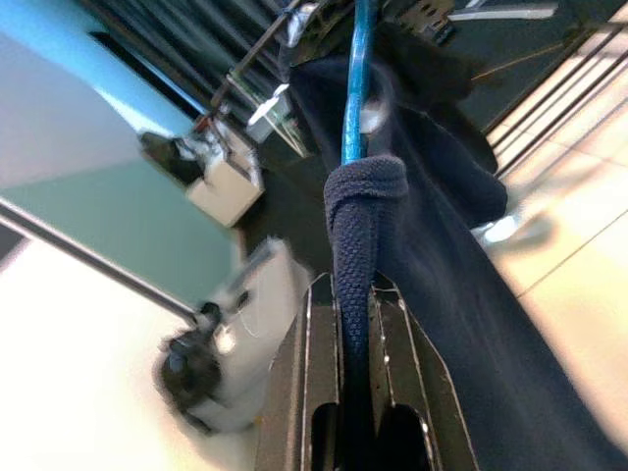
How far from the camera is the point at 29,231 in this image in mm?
1277

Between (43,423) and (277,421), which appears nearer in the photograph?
(277,421)

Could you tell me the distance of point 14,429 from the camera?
0.862 meters

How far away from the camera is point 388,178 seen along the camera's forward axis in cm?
9.8

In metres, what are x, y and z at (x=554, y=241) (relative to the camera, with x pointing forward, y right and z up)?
(1.034, 0.628, -0.020)

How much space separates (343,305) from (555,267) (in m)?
1.080

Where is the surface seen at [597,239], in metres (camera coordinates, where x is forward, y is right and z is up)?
(0.963, 0.690, -0.014)

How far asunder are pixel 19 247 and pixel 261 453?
1451 millimetres

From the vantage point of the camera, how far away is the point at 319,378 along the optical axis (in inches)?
2.71

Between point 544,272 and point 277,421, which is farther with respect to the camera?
point 544,272

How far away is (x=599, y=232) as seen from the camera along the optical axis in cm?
97.3

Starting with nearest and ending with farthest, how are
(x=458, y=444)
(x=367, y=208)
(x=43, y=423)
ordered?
(x=458, y=444), (x=367, y=208), (x=43, y=423)

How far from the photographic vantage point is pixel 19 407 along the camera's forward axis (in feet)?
2.932

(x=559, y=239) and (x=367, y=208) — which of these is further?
(x=559, y=239)

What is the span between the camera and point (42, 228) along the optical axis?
4.345 feet

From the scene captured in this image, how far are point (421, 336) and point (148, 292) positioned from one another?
152.5 cm

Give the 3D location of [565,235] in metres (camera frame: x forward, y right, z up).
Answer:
(1.023, 0.650, -0.004)

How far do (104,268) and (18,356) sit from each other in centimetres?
45.6

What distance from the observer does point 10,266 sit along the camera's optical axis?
113.1 centimetres

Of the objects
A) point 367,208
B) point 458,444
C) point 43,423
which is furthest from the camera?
point 43,423

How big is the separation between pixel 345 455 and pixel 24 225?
1549 mm

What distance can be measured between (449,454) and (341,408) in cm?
1.8

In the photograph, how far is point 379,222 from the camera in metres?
0.099
